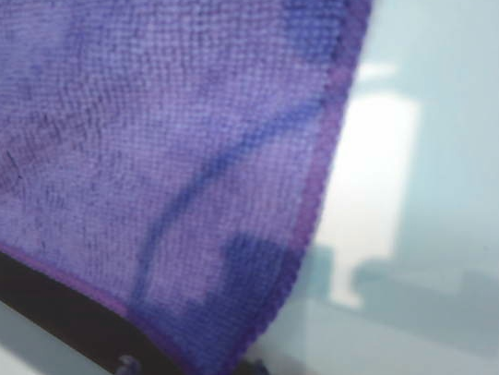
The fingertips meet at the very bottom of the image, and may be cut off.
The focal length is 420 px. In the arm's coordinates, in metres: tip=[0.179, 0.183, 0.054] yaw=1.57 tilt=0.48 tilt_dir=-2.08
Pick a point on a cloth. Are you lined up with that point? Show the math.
Cloth: at (138, 131)
Going straight down, the gripper lands at: (235, 318)
Gap right in the picture: about -0.029 m
Gap up in the picture: about 0.047 m
Picture right, in the arm's axes = (cos(yaw), sin(yaw)) = (cos(1.57), sin(1.57)) = (0.001, 1.000)
Picture up, in the arm's axes = (-sin(yaw), cos(yaw)) = (-1.000, 0.001)
Move = gap right * picture right + gap up * picture up = -0.029 * (0.001, 1.000) + 0.047 * (-1.000, 0.001) = (-0.047, -0.029) m
Target = tip + move = (0.179, 0.183) + (-0.047, -0.029) = (0.132, 0.154) m
Length of the move = sqrt((-0.047)^2 + (-0.029)^2) = 0.055 m
Lined up (within 0.02 m)? 0.055 >= 0.02, so no
